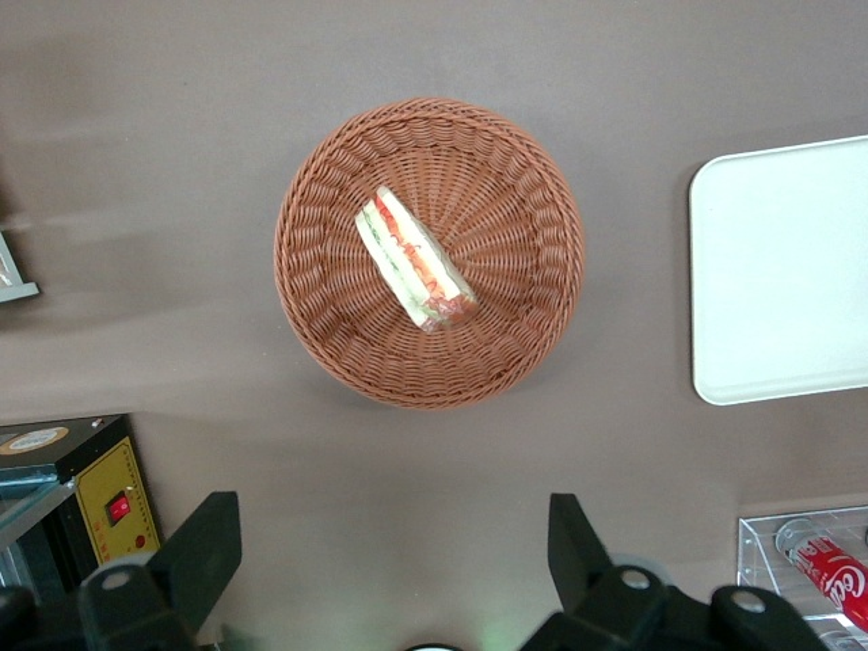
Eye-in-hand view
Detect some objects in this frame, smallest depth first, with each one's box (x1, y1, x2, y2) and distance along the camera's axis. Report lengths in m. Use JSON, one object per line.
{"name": "wrapped sandwich", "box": [355, 187, 479, 332], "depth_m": 0.434}
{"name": "black and yellow machine", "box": [0, 415, 160, 602], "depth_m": 0.500}
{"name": "brown wicker basket", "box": [274, 98, 585, 410], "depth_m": 0.521}
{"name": "red coca-cola bottle", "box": [776, 518, 868, 632], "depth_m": 0.538}
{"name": "white tray", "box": [690, 136, 868, 404], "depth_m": 0.541}
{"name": "clear plastic bin", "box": [736, 506, 868, 651], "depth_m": 0.638}

